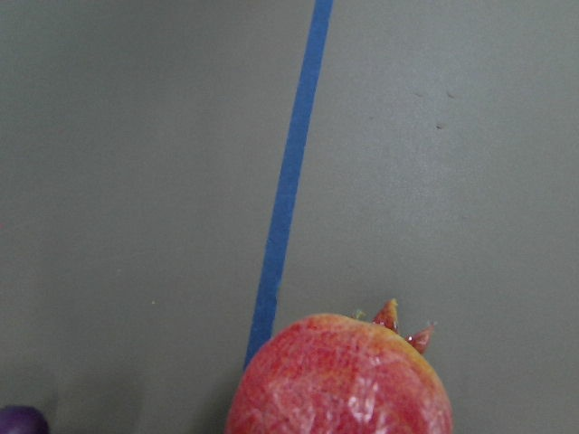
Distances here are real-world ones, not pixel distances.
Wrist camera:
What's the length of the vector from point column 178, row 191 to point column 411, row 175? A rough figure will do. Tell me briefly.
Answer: About 119 millimeters apart.
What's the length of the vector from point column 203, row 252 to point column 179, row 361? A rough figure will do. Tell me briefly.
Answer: About 50 millimeters apart.
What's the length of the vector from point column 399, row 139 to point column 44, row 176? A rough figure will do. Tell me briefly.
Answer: About 180 millimeters apart.
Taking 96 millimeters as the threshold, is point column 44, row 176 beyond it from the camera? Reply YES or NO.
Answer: YES
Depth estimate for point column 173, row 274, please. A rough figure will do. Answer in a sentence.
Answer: It's about 196 millimeters away.
